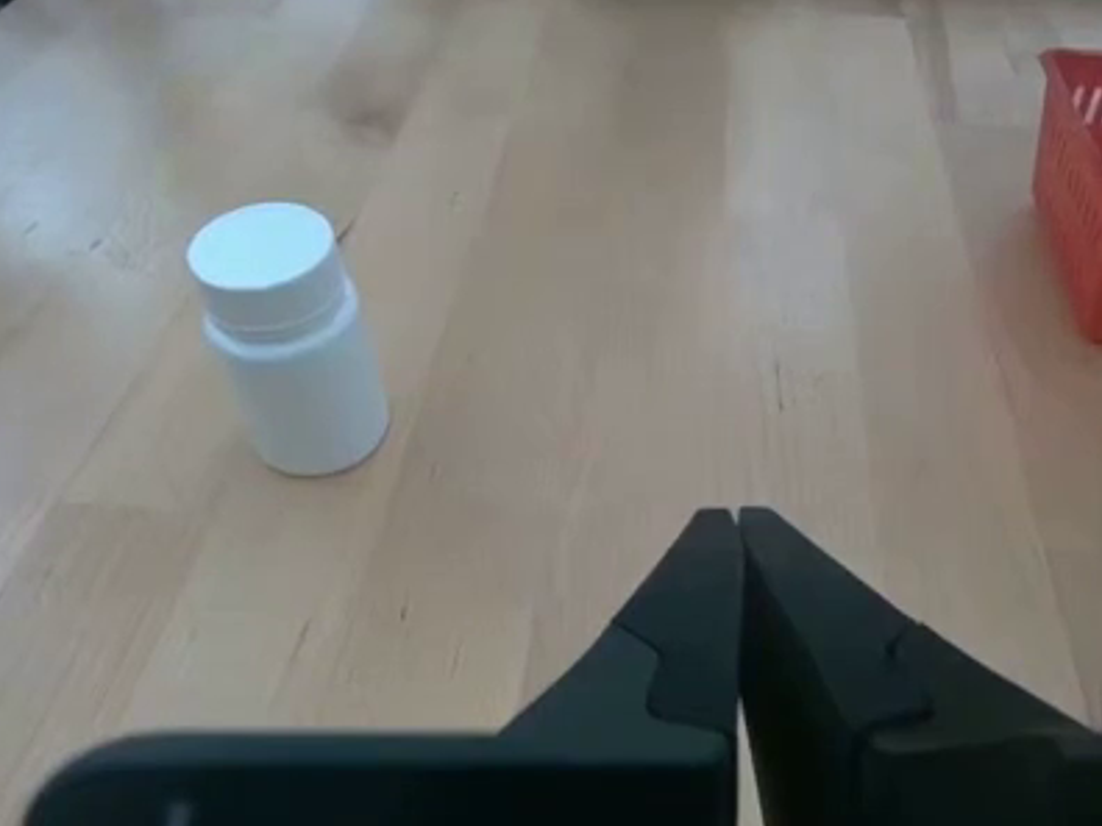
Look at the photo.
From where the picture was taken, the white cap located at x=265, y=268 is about 22.3 cm away.
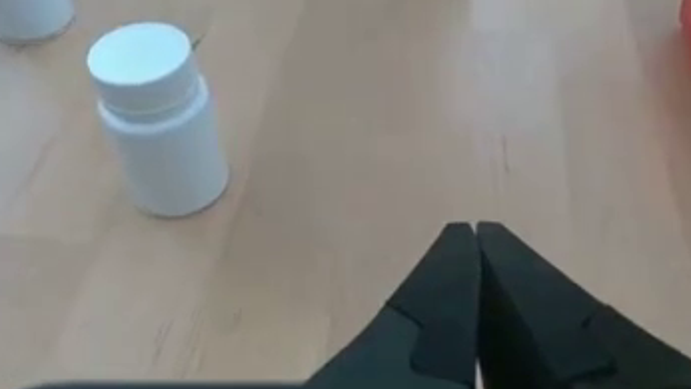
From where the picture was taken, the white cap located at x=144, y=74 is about 22.4 cm away.
